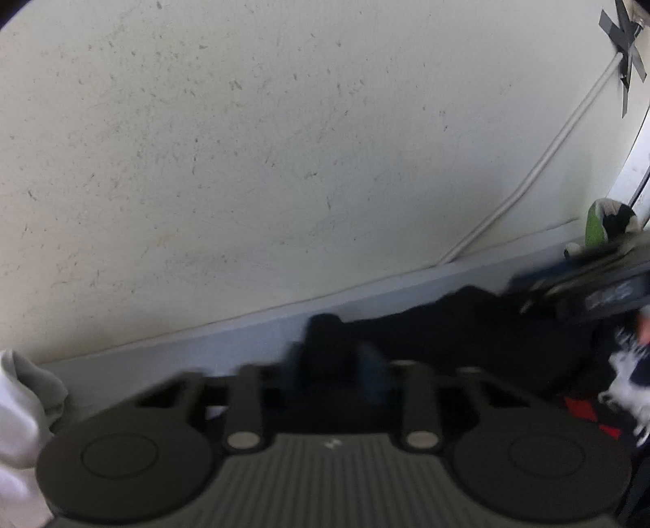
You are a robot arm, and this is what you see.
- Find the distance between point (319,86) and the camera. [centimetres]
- Maybe 9.7 cm.
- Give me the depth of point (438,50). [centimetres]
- Around 9.9 cm.
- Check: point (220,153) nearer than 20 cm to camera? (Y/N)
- Y.
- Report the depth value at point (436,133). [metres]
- Roughly 0.135 m from the viewpoint.
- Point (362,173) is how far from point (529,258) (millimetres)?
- ~208 mm
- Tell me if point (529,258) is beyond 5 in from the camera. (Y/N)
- Y.
